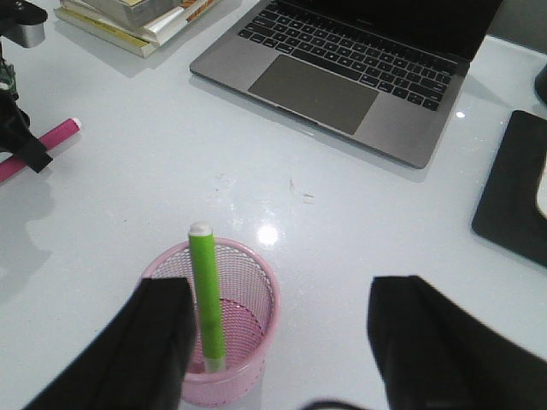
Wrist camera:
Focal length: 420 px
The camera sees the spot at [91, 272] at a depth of 36.5 cm.
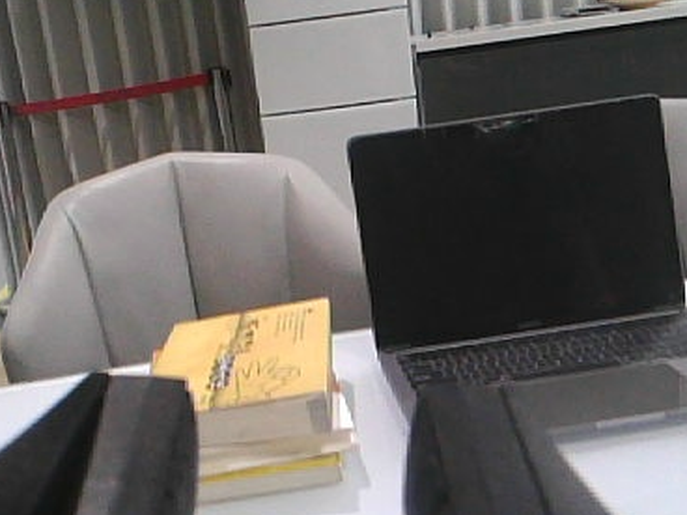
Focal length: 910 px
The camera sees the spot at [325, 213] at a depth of 118.6 cm.
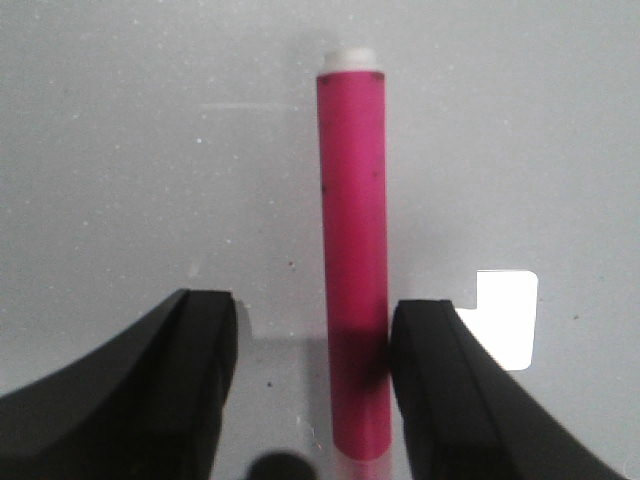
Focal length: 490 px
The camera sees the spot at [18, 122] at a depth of 11.8 cm.
